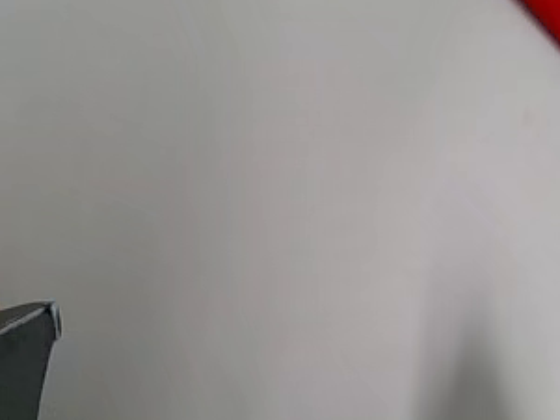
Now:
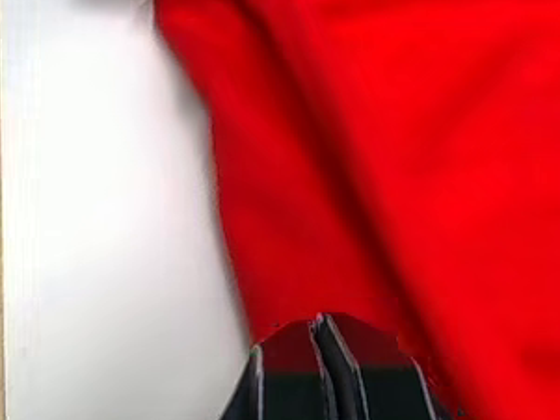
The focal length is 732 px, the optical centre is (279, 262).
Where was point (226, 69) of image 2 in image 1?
out of view
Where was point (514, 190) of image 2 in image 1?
out of view
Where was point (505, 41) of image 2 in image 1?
out of view
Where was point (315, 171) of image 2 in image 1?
out of view
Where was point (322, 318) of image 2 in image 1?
on the gripper
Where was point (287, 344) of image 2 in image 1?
on the gripper
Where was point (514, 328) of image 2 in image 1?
out of view
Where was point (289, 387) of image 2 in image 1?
on the gripper
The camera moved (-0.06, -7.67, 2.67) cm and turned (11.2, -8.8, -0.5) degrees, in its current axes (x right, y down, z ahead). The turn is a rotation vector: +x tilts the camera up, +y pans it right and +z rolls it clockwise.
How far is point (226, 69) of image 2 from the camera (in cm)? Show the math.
Match in image 1: out of view, so can't triangulate
Estimated depth ≈ 18.1 cm
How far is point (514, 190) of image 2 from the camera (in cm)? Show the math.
Match in image 1: out of view, so can't triangulate
Estimated depth ≈ 16.4 cm
